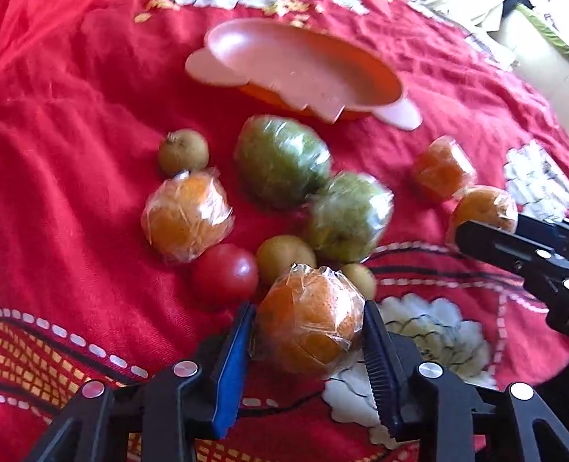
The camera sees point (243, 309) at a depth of 10.9 centimeters.
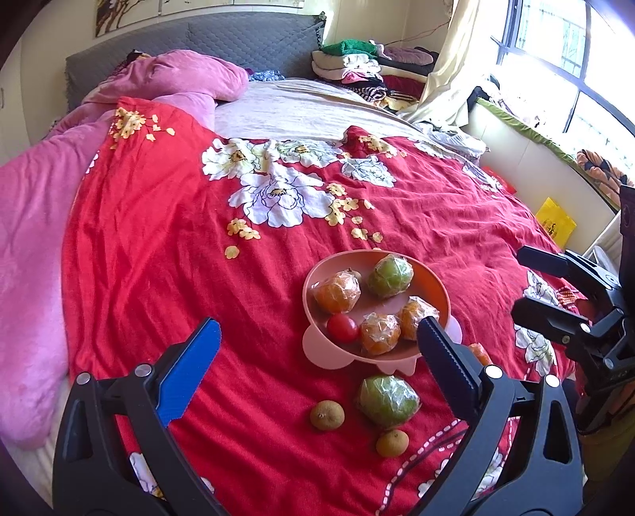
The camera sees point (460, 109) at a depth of 141.0 centimeters.
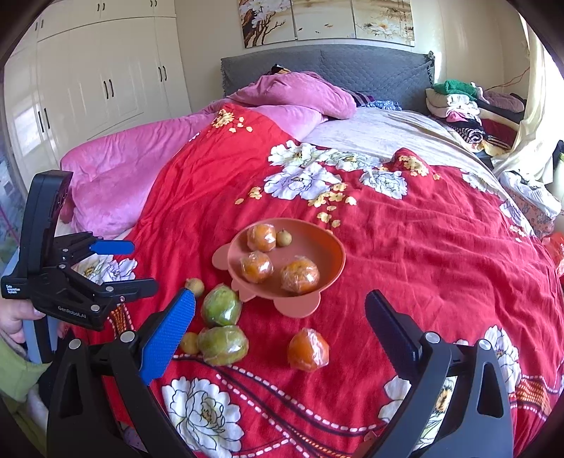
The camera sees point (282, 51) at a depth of 154.4 centimeters.
